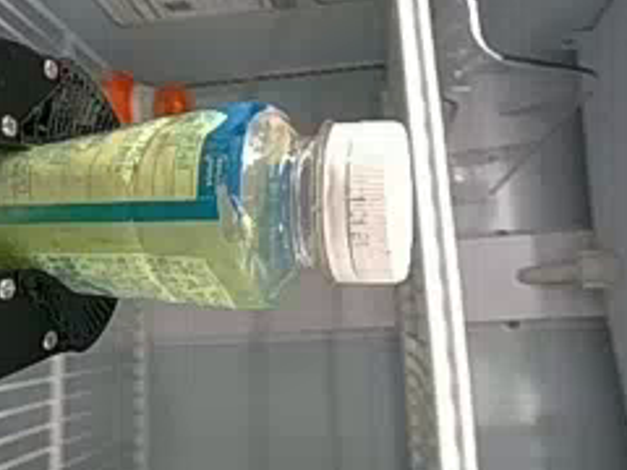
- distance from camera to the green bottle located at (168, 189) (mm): 127
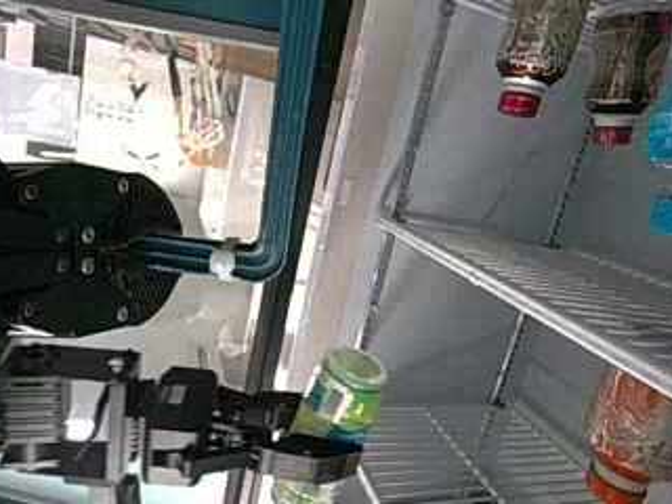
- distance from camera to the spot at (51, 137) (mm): 1028
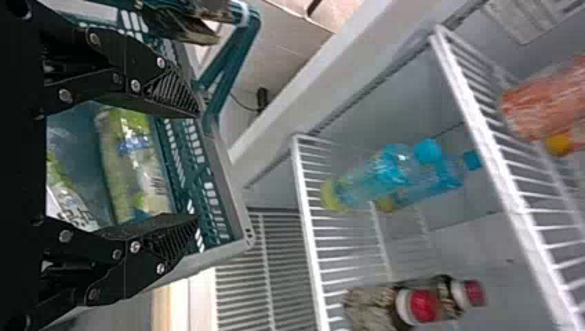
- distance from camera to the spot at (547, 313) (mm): 494
